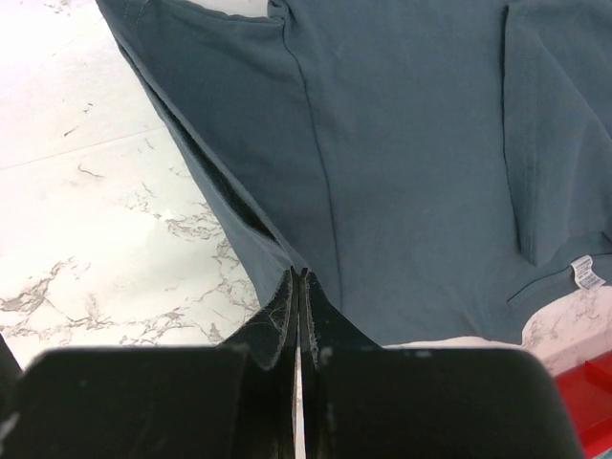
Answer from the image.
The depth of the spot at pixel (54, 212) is 0.21 m.
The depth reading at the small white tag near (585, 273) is 0.33 m.
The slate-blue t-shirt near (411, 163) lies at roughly 0.26 m from the camera.
